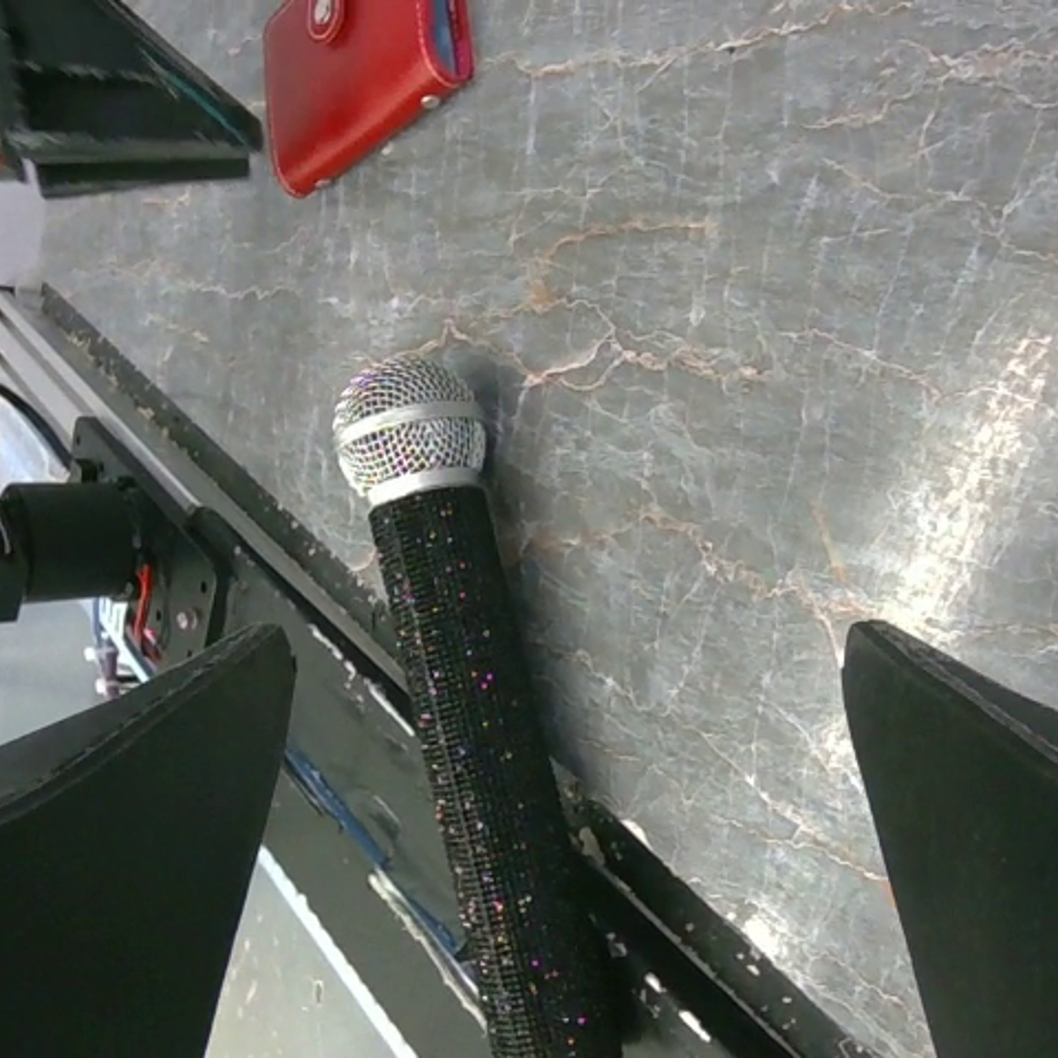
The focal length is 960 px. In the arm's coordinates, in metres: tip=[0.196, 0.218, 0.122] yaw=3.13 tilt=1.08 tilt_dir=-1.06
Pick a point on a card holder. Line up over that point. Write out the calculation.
Card holder: pixel (369, 60)
Spot straight below the gripper: (891, 598)
Gap right in the image ≈ -0.187 m
Gap up in the image ≈ 0.186 m
Image right, in the arm's axes = (cos(yaw), sin(yaw)) = (cos(3.13), sin(3.13)) = (-1.000, 0.012)
Image up, in the arm's axes = (-sin(yaw), cos(yaw)) = (-0.012, -1.000)
Move = gap right * image right + gap up * image up = -0.187 * (-1.000, 0.012) + 0.186 * (-0.012, -1.000) = (0.185, -0.188) m
Target = tip + move = (0.196, 0.218) + (0.185, -0.188) = (0.381, 0.030) m
Length of the move = sqrt(0.185^2 + (-0.188)^2) = 0.264 m
Lined up to begin with (within 0.02 m)? 0.264 >= 0.02, so no
